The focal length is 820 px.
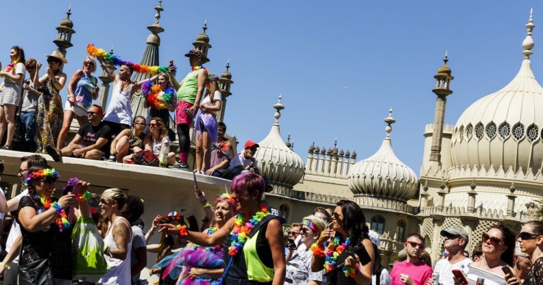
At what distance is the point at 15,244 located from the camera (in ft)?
22.9

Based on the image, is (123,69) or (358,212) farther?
(123,69)

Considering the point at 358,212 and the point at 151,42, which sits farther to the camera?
the point at 151,42

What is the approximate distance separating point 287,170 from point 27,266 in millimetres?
34414

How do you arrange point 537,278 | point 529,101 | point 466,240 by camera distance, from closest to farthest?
1. point 537,278
2. point 466,240
3. point 529,101

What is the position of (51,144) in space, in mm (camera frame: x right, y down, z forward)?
(-2808, 31, 10539)

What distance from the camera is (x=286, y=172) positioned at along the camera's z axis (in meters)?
40.8

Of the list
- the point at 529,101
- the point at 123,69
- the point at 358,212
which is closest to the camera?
the point at 358,212

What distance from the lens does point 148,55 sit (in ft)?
136

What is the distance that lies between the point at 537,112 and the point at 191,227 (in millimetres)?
32612

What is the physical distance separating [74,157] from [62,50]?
34.0 meters

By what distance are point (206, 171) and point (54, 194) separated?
301cm

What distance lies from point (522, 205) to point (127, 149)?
94.3ft

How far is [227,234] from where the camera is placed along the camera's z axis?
6059mm

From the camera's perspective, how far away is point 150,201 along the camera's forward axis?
10.2 m

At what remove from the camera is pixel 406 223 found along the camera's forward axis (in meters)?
39.9

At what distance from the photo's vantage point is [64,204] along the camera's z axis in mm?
6422

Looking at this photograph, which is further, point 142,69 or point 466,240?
point 142,69

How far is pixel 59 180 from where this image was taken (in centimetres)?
1048

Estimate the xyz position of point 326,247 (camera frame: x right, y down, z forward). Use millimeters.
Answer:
(438, 835, 6543)

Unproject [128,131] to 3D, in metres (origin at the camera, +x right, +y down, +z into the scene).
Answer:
(-1.81, -0.14, 10.44)

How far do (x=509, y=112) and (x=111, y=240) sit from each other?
33508 mm

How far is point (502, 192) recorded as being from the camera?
37.2 m
